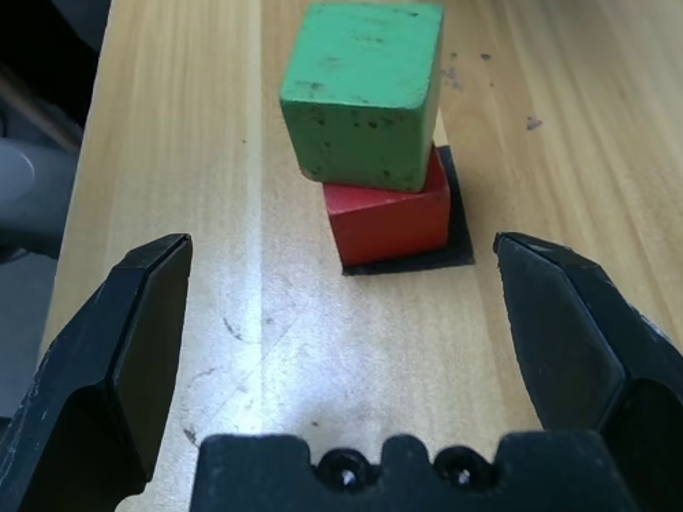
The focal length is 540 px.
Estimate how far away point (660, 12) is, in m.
0.225
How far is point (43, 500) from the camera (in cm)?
6.7
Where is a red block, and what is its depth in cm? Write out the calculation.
Location: (379, 224)
Edge pixels: (333, 232), (450, 193)
Size in pixels = sqrt((450 - 333)^2 + (232 - 193)^2) = 123 px
Actual size ≈ 3.8 cm
Distance from the camera = focal length * actual size / size in pixels = 540 * 3.8 / 123 = 16.7 cm
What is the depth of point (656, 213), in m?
0.183
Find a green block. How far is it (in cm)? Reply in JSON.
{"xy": [359, 89], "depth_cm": 13.6}
